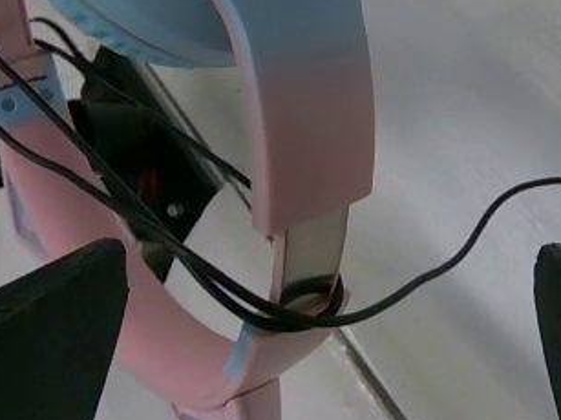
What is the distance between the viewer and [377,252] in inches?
17.83

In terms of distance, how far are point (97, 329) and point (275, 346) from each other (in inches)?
1.69

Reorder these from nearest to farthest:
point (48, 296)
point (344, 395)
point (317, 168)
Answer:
point (48, 296) < point (317, 168) < point (344, 395)

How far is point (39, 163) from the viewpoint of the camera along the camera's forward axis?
26.8 cm

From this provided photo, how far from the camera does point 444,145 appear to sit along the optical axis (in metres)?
0.410

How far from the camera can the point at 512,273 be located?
0.383m

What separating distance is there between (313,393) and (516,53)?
26.3cm

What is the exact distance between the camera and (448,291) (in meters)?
0.415

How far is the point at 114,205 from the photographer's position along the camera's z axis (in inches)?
10.65

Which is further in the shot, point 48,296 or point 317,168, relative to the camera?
point 317,168

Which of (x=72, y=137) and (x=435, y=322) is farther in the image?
(x=435, y=322)

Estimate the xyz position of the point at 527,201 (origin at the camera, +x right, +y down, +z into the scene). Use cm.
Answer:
(13.2, -0.4, 37.4)

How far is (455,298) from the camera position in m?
0.412

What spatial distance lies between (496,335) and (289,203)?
290 mm

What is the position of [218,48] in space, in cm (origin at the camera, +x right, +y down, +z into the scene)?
(-1.2, -3.1, 13.6)

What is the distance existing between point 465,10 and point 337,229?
283 mm

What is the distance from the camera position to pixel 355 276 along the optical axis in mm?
467

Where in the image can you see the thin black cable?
(479, 231)
